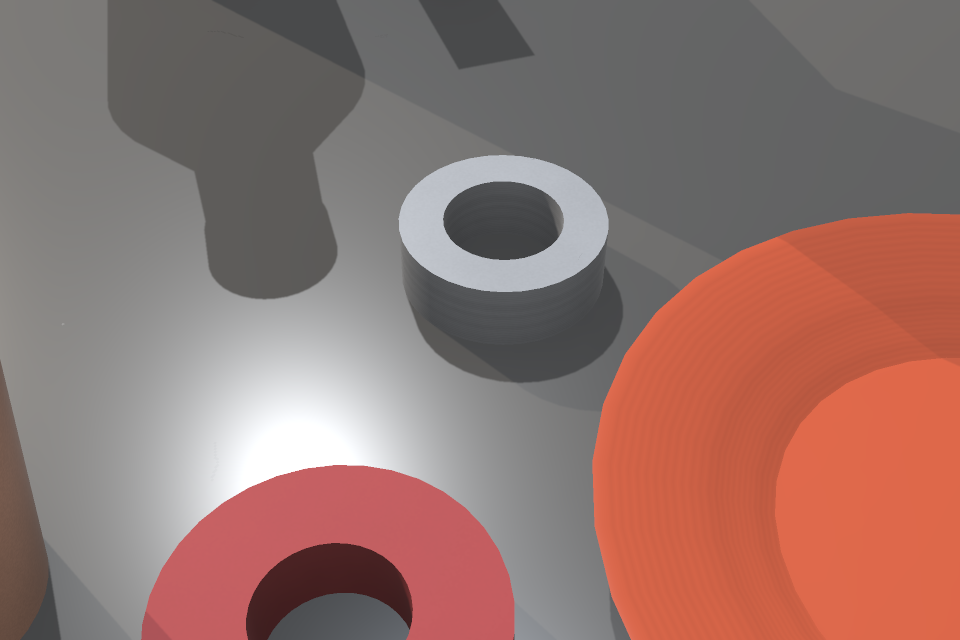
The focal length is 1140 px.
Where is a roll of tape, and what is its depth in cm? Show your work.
Pixel: (503, 287)
Opposite edges: (400, 250), (605, 250)
Size in the image = 605 − 400 = 205 px
Real size ≈ 5.3 cm
Distance from the camera = focal length × real size ÷ size in the image = 1140 × 5.3 ÷ 205 = 29.5 cm
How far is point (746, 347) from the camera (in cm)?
27.8
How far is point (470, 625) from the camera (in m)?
0.217
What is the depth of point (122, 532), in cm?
25.5
